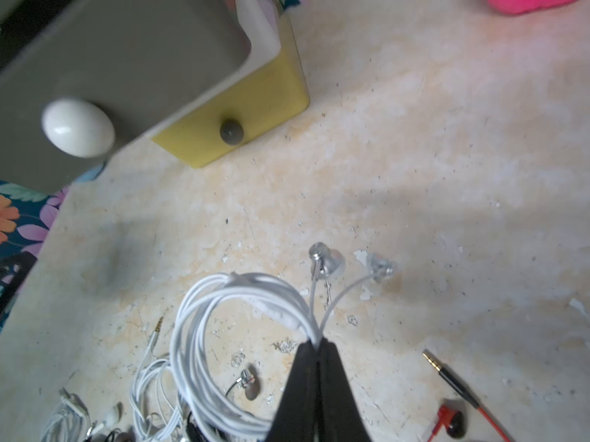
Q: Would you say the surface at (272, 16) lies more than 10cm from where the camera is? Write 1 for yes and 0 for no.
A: 1
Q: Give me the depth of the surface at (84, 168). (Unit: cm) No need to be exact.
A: 19
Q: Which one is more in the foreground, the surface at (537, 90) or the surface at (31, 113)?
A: surface at (31, 113)
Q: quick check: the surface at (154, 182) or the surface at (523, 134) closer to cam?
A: surface at (523, 134)
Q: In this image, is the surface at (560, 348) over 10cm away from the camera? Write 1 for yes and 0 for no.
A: 1
